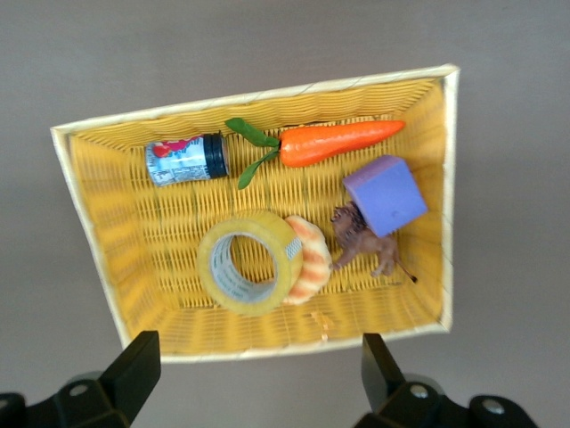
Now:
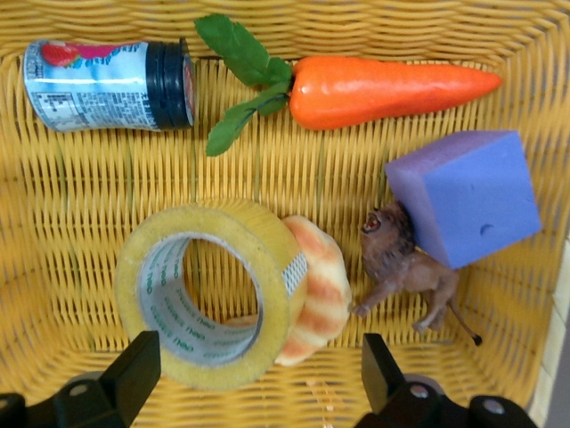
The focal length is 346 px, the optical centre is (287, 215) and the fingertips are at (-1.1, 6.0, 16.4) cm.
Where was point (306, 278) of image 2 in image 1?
[301, 251]
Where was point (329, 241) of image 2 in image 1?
[313, 228]
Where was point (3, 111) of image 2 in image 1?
[125, 176]
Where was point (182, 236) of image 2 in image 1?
[230, 235]
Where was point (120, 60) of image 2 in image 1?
[191, 149]
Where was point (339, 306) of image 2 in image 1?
[323, 265]
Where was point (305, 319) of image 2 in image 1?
[303, 275]
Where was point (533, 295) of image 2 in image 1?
[435, 248]
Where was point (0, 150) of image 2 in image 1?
[125, 197]
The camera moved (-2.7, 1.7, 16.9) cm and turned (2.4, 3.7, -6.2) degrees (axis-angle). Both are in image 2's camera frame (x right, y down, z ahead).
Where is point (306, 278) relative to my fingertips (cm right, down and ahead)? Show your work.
Match in image 1: (301, 251)
Lens distortion: small
Corrected for the turn = (301, 251) rotated by (-2.4, -3.7, 6.2) degrees = (274, 266)
Parallax in x = 274 − 306 = -32 px
Pixels from centre = 274 − 287 = -13 px
Depth = (focal length × move right − pixels from centre × move ahead) ÷ parallax = (346 × (-2.7) − (-13) × 16.9) ÷ (-32) = (-934.2 − (-219.7)) ÷ (-32) = -714.5 ÷ (-32) = 22.3 cm
Right of the camera = (x − centre x) × depth ÷ focal length = (306 − 287) × 22.3 ÷ 346 = 1.2 cm
Down from the camera = (y − centre y) × depth ÷ focal length = (278 − 215) × 22.3 ÷ 346 = 4.1 cm
Offset = (right, down, depth) − fingertips = (1.2, 4.1, 22.3) − (-1.1, 6.0, 16.4) = (2.3, -1.9, 5.9) cm
Is that point where the fingertips would close? no
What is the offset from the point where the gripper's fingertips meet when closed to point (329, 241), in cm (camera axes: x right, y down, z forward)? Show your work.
Match in image 1: (313, 228)
Lens distortion: small
Corrected for the turn = (313, 228) rotated by (-2.4, -3.7, 6.2) degrees = (288, 244)
Parallax in x = 288 − 329 = -41 px
Pixels from centre = 288 − 287 = 1 px
Depth = (focal length × move right − pixels from centre × move ahead) ÷ parallax = (346 × (-2.7) − 1 × 16.9) ÷ (-41) = (-934.2 − 16.9) ÷ (-41) = -951.1 ÷ (-41) = 23.2 cm
Right of the camera = (x − centre x) × depth ÷ focal length = (329 − 287) × 23.2 ÷ 346 = 2.8 cm
Down from the camera = (y − centre y) × depth ÷ focal length = (241 − 215) × 23.2 ÷ 346 = 1.7 cm
Offset = (right, down, depth) − fingertips = (2.8, 1.7, 23.2) − (-1.1, 6.0, 16.4) = (3.9, -4.3, 6.8) cm
Is that point where the fingertips would close? no
